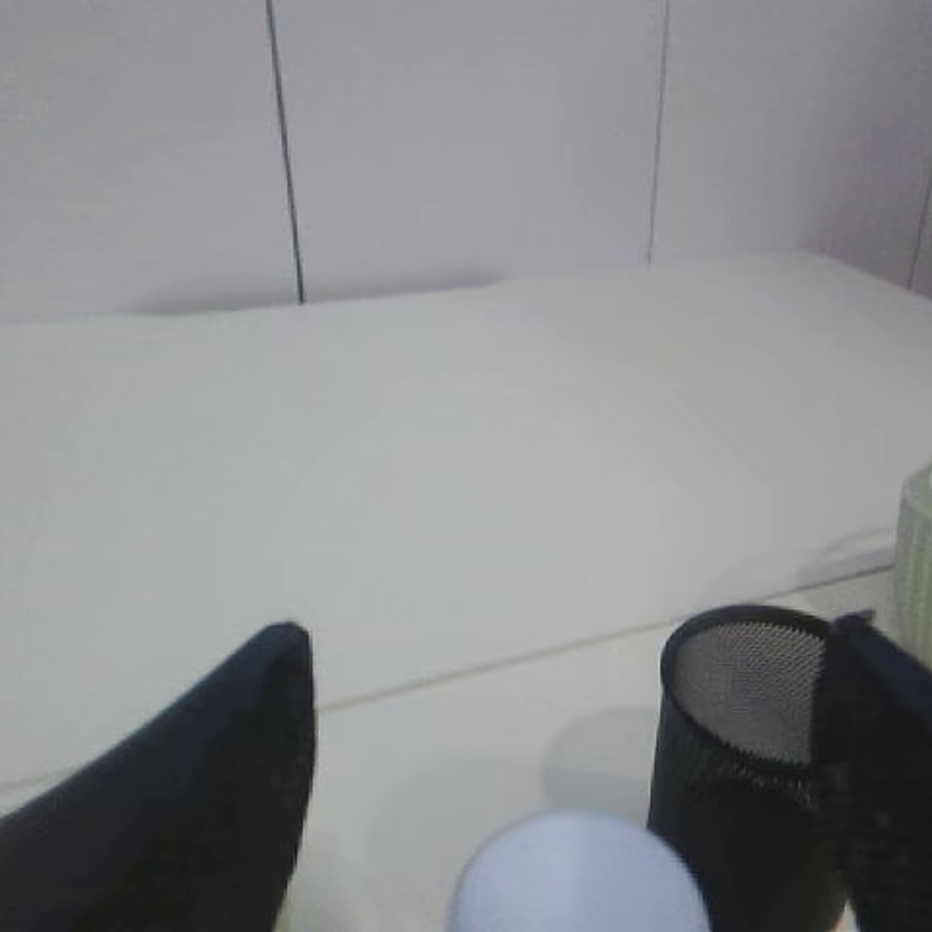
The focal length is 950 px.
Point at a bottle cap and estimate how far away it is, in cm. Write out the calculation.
Pixel: (573, 894)
Opposite edges: (465, 871), (686, 871)
Size in pixels = 686 − 465 = 221 px
Real size ≈ 3.3 cm
Distance from the camera = focal length × real size / size in pixels = 950 × 3.3 / 221 = 14.2 cm
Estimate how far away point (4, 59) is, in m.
0.756
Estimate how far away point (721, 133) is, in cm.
100.2
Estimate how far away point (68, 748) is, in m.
0.424
